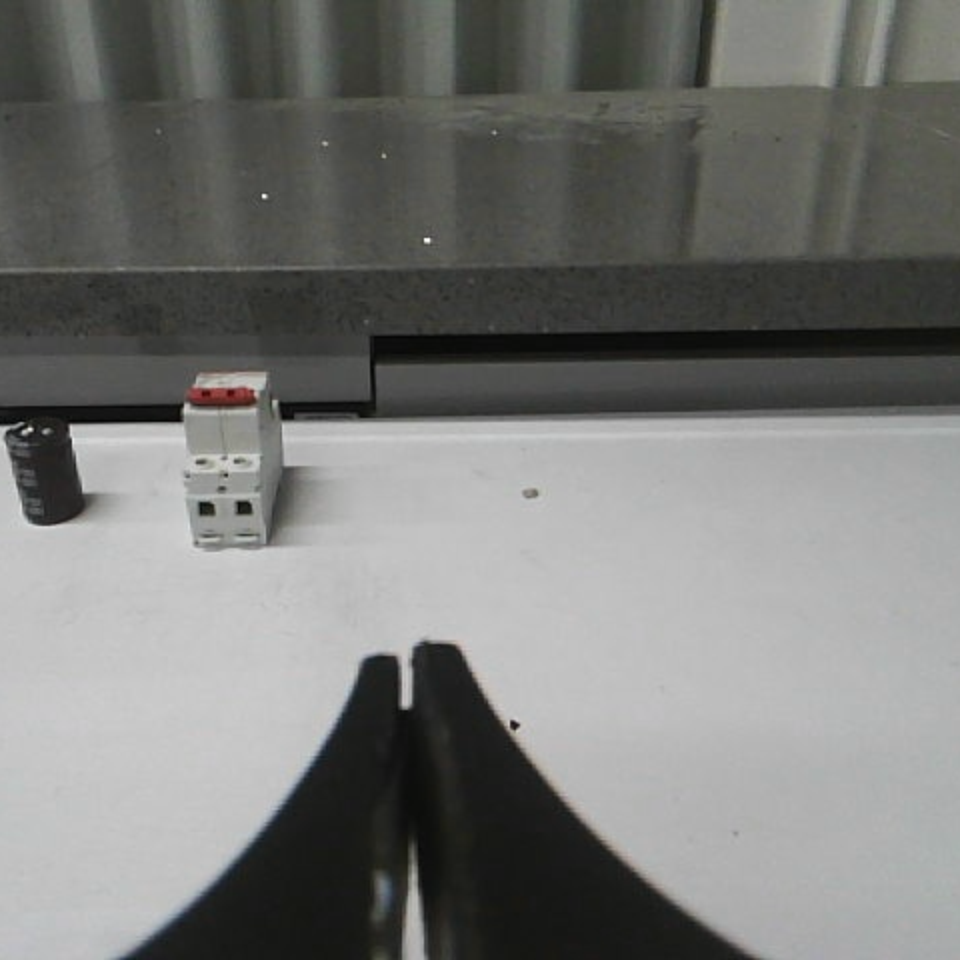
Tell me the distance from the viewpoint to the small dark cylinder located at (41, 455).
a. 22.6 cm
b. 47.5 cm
b
